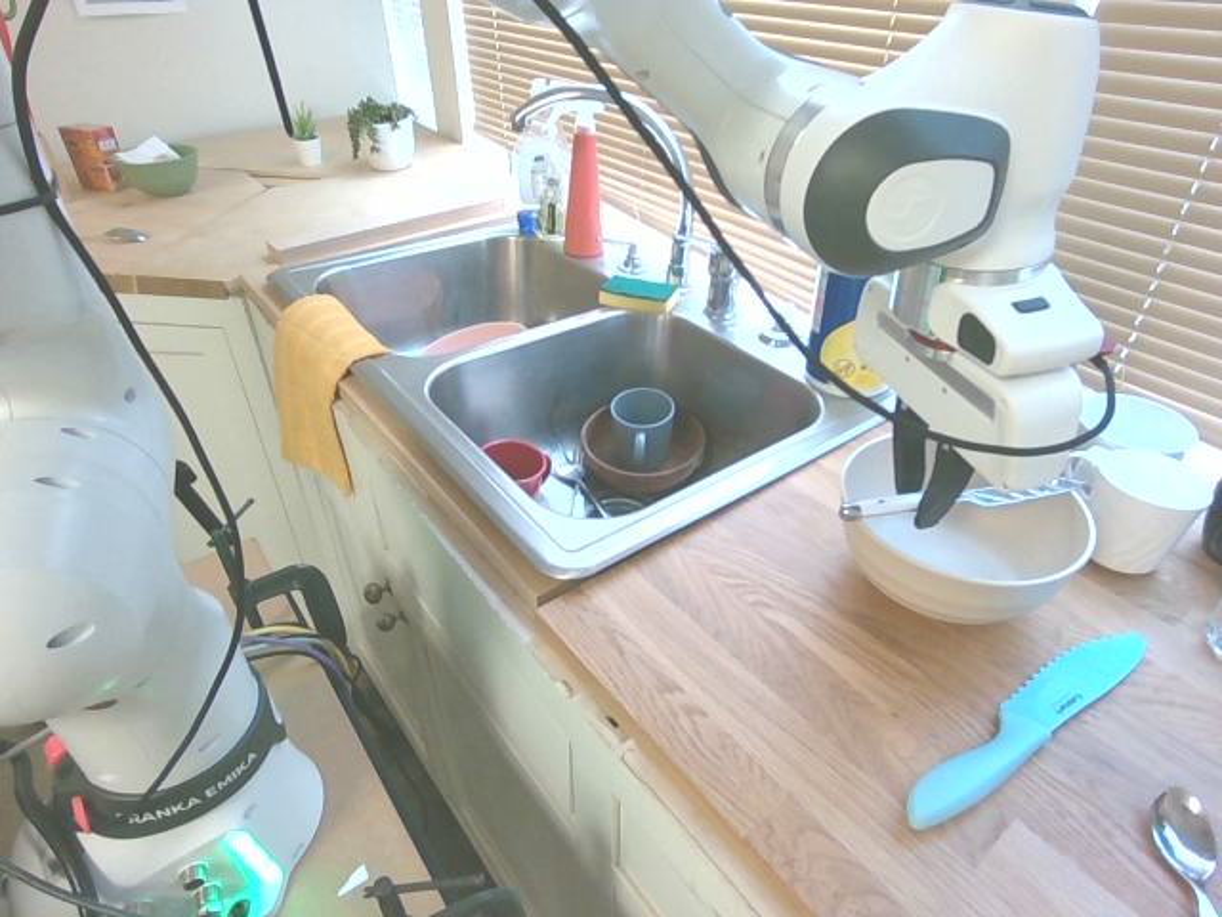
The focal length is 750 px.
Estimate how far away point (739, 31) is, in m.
0.430
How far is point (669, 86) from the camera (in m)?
0.431
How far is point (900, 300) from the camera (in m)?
0.479
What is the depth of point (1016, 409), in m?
0.422
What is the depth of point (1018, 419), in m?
0.424
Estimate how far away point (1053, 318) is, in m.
0.417
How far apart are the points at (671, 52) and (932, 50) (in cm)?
13.6
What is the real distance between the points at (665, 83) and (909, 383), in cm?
26.4
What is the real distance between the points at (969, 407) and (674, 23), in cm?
28.7
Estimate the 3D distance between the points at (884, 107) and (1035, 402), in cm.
18.2
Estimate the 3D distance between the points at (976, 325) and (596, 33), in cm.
26.2
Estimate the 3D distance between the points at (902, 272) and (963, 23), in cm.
14.0
